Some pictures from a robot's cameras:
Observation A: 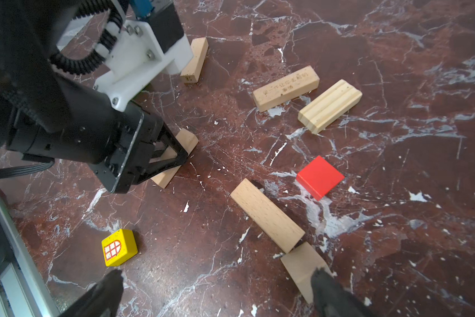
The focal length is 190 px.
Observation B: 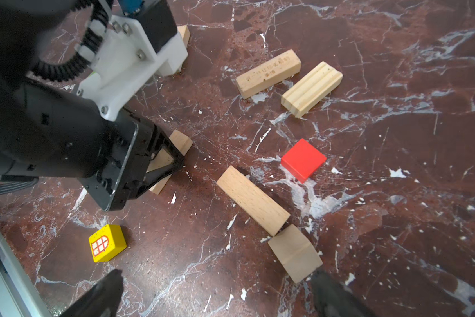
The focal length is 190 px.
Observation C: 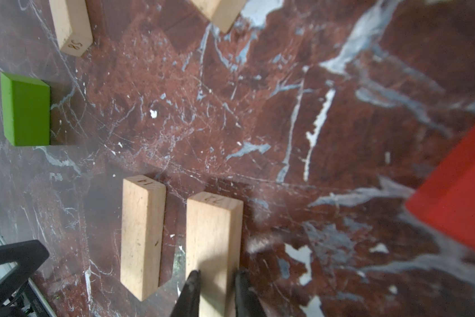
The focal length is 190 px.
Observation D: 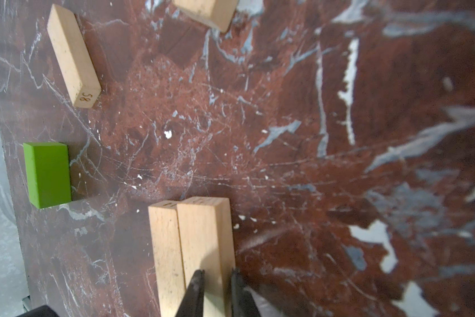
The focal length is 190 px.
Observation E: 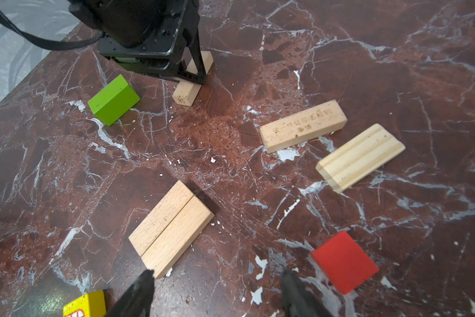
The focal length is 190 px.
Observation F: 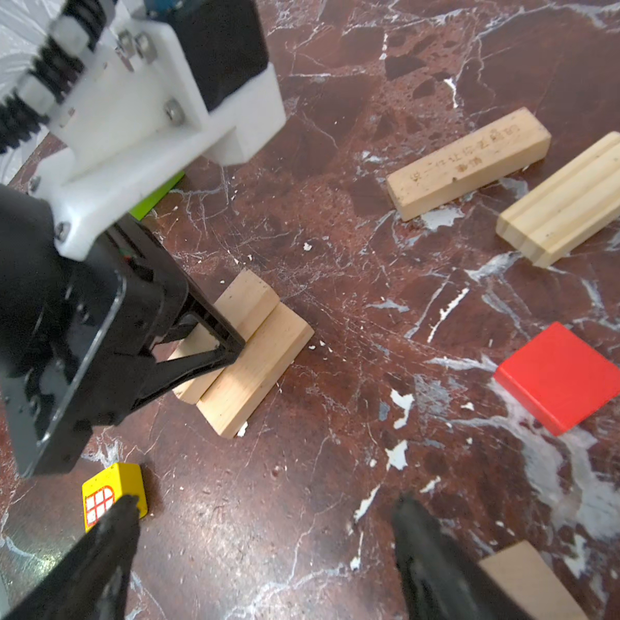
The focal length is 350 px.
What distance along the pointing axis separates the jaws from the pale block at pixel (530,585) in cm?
0.6 cm
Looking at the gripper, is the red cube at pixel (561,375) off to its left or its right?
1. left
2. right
2
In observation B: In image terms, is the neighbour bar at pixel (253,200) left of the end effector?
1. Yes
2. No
2
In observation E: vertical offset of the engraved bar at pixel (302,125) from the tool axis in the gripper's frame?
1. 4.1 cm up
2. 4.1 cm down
1
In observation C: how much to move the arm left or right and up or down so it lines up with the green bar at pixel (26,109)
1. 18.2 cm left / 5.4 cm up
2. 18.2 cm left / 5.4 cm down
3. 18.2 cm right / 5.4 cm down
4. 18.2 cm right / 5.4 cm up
1
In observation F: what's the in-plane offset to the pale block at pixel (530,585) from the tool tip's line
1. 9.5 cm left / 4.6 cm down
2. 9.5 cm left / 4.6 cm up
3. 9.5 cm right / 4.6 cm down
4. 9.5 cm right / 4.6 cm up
3
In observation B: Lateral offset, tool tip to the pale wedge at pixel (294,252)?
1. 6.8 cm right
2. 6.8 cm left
1
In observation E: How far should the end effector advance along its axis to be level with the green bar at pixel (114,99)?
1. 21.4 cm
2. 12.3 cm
1
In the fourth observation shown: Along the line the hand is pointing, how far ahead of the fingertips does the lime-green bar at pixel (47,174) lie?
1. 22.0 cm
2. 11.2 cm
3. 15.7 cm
2
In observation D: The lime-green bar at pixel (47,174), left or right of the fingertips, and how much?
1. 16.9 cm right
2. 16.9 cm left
2
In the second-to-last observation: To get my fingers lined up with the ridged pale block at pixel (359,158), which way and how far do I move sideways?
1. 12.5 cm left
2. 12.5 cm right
2
